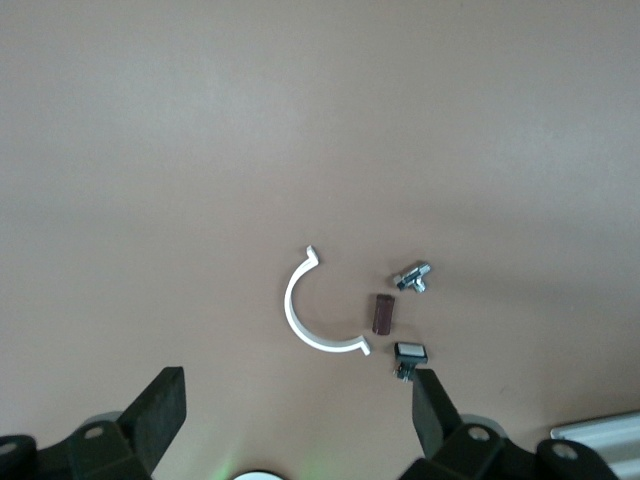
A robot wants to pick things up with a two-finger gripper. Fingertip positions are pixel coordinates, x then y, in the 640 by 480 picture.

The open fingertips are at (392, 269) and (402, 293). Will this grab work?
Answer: Yes

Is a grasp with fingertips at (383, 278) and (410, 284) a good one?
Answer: No

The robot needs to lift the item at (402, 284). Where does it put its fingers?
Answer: [[406, 263], [422, 294]]

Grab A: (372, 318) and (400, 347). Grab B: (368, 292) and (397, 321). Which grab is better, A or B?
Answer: B

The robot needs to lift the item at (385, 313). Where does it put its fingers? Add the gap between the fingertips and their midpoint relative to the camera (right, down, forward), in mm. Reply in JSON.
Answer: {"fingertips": [[367, 310], [396, 313]], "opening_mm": 47, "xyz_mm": [95, 110, 627]}

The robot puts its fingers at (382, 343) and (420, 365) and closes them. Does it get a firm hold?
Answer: Yes

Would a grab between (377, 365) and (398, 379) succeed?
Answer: No

